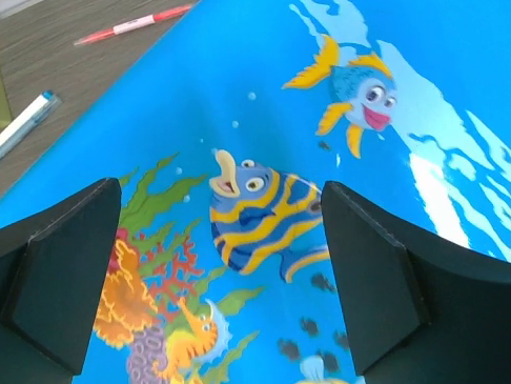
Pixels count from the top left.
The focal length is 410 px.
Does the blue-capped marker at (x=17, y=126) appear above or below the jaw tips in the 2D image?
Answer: The blue-capped marker at (x=17, y=126) appears above the jaw tips in the 2D image.
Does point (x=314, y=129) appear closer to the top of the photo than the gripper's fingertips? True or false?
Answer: True.
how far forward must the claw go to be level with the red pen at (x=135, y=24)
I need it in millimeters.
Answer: 312 millimeters ahead.
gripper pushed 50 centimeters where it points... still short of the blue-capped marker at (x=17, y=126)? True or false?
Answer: false
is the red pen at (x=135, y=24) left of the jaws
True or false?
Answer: true
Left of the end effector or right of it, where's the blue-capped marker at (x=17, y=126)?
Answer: Left, that's it.
